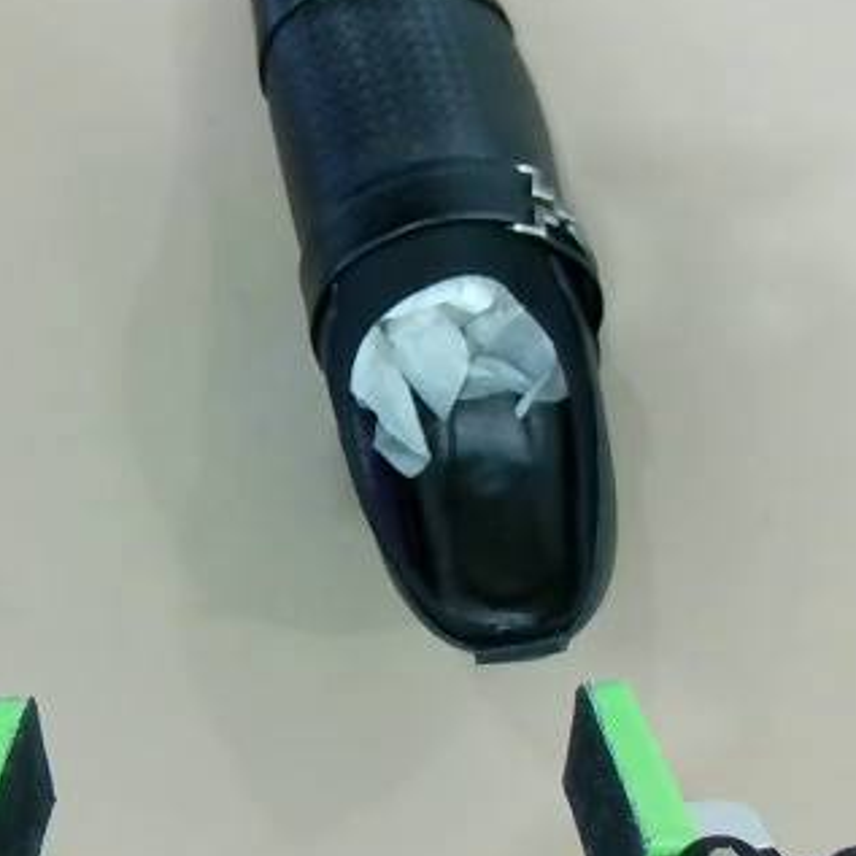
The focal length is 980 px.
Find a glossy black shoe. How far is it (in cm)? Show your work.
Pixel: (406, 109)
Edges: (299, 274), (572, 216)
Apparent size = sqrt((572 - 299)^2 + (274 - 216)^2) = 279 px
Real size: about 7.7 cm
Depth = focal length * real size / apparent size = 980 * 7.7 / 279 = 27.0 cm
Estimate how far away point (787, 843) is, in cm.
34.3
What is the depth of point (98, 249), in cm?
35.6
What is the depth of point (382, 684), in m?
0.36
